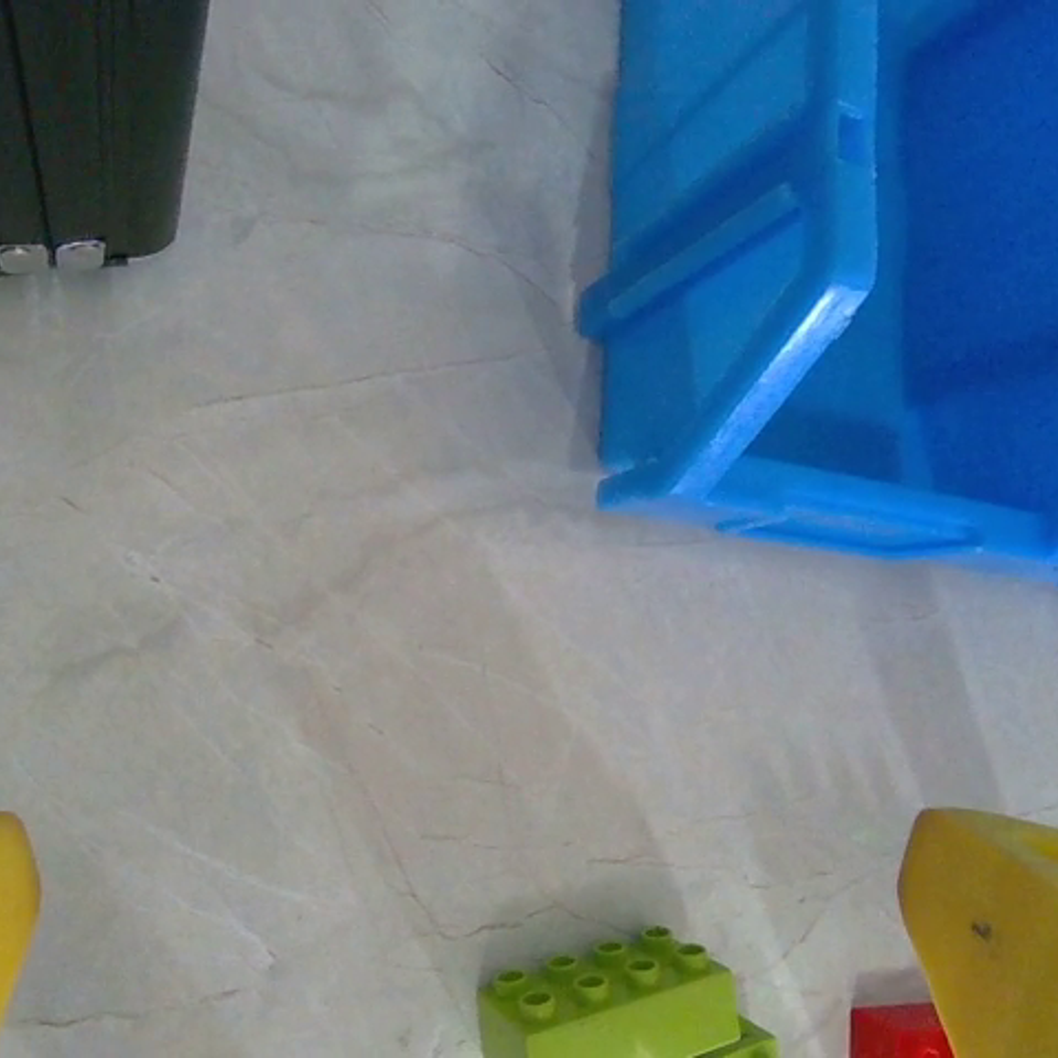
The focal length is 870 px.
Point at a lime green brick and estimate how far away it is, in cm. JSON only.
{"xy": [651, 997], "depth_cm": 22.5}
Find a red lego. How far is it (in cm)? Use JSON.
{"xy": [891, 1026], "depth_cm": 27.6}
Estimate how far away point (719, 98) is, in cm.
22.9
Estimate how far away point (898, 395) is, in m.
0.32
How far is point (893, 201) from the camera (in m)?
0.33
